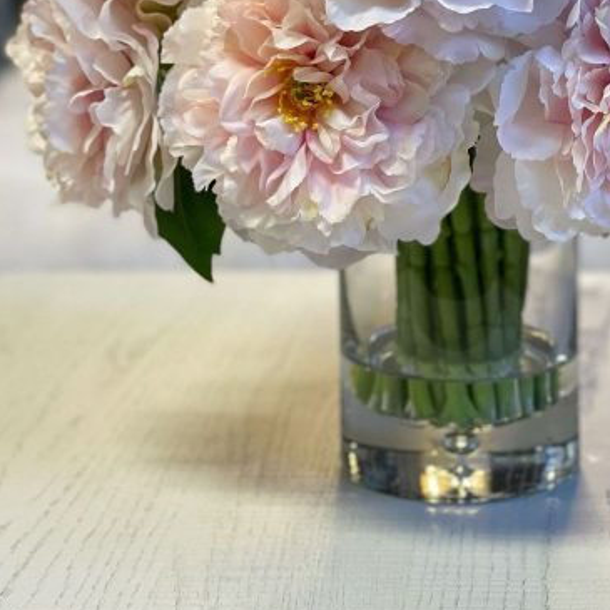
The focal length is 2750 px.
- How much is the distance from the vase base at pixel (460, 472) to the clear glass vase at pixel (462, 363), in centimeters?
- It comes to 4.8 cm.
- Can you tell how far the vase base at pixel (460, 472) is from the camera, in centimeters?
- 122.2 cm or so.
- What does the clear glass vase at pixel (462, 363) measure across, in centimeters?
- Close to 10.6 cm.
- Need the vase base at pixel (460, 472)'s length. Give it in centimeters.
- Estimated 10.2 cm.
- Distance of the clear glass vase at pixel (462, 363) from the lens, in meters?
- I'd estimate 1.223 m.
